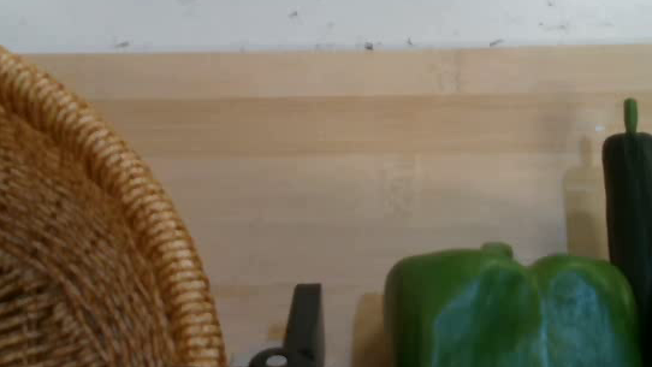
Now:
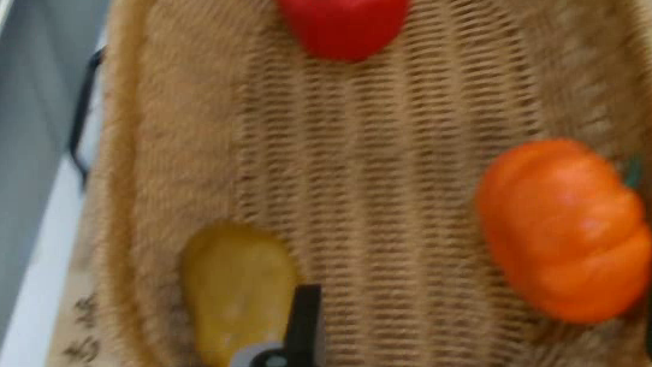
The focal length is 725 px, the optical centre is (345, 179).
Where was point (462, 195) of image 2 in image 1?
out of view
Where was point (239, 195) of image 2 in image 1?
out of view
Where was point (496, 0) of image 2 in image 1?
[54, 334]
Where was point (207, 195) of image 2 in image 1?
out of view
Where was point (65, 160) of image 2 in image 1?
out of view
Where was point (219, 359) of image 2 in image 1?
out of view
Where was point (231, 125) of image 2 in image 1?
out of view
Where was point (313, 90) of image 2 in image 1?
out of view
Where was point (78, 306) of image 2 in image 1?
out of view
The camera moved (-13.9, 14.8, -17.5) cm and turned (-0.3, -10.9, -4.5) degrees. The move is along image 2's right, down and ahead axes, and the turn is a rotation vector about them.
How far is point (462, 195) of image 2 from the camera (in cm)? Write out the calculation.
Same point in image 1: out of view, so can't triangulate
Depth ≈ 38.6 cm
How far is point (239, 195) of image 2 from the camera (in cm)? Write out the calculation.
Same point in image 1: out of view, so can't triangulate
Depth ≈ 40.3 cm
